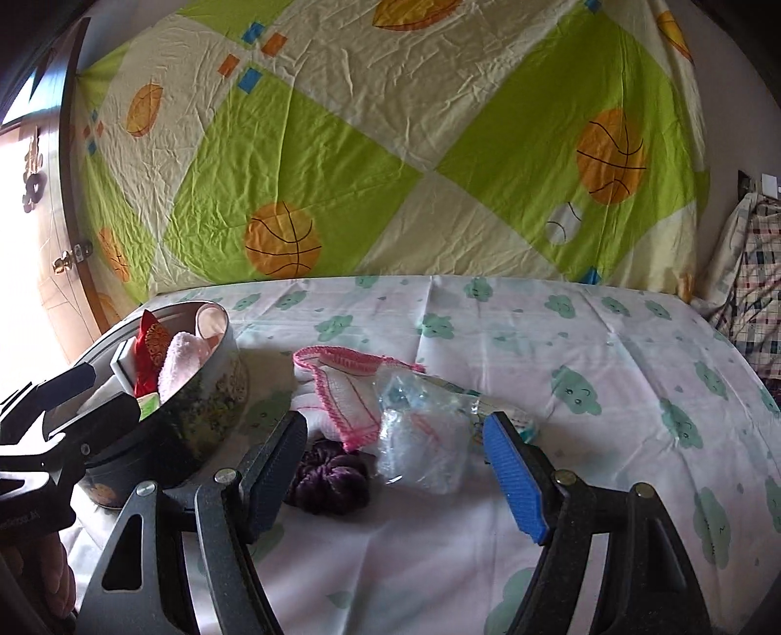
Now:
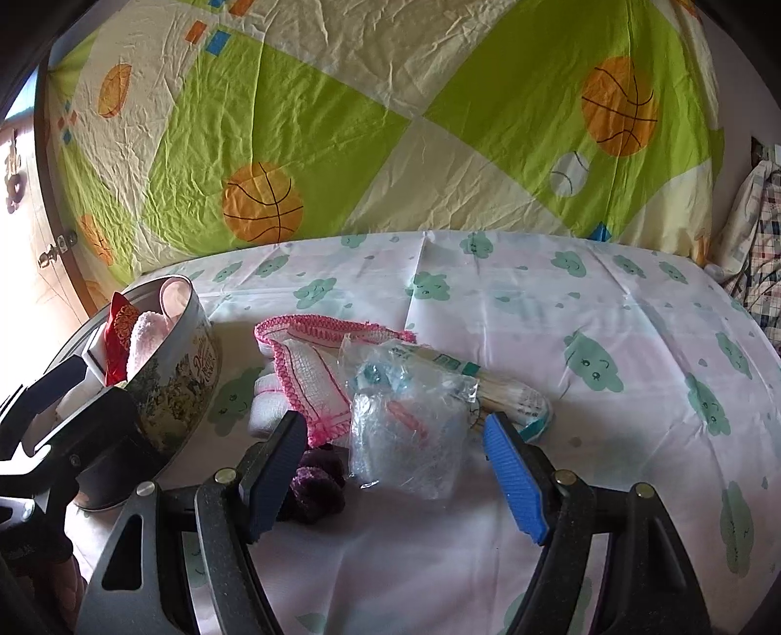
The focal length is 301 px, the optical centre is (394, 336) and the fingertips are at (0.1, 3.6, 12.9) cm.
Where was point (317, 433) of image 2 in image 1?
[351, 440]
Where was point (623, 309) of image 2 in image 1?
[606, 346]
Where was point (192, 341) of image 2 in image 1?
[229, 363]
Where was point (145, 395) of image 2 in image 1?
[188, 405]
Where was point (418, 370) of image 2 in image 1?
[432, 391]
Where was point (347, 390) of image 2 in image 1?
[377, 406]
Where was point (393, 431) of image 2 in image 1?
[415, 435]
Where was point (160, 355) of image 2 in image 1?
[204, 372]
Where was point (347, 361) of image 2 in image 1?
[380, 383]
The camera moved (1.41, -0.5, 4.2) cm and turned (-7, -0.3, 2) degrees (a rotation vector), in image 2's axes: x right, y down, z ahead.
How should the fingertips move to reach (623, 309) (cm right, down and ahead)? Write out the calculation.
Match in image 1: (606, 346)
Lens distortion: too large to triangulate
Depth ≈ 23.3 cm
Right of the camera ≈ 22.7 cm
Down from the camera ≈ -2.7 cm
Offset = (right, down, depth) - fingertips = (22.7, -2.7, 23.3) - (0.1, 3.6, 12.9) = (22.6, -6.3, 10.4) cm
Between the fingers? no
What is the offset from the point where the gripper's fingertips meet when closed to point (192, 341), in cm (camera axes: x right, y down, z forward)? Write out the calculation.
Match in image 1: (229, 363)
Lens distortion: too large to triangulate
Depth ≈ 19.5 cm
Right of the camera ≈ -15.6 cm
Down from the camera ≈ 0.4 cm
Offset = (right, down, depth) - fingertips = (-15.6, 0.4, 19.5) - (0.1, 3.6, 12.9) = (-15.7, -3.2, 6.6) cm
Between the fingers? no
